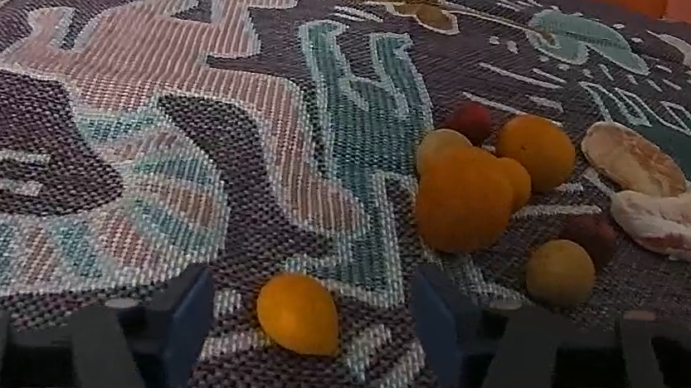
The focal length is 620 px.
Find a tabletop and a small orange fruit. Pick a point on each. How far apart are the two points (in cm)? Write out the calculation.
Tabletop: pixel (124, 108), depth ~ 26.5 cm
Small orange fruit: pixel (296, 315), depth ~ 17.4 cm
Gap in the image plane ~ 10.2 cm
Depth gap = 26.5 - 17.4 = 9.1 cm
Straight-line distance = sqrt(gap in the image plane**2 + depth gap**2) = sqrt(10.2**2 + 9.1**2) = 13.7 cm
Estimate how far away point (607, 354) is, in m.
0.085
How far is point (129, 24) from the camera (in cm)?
33.7
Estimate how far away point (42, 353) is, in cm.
8.6
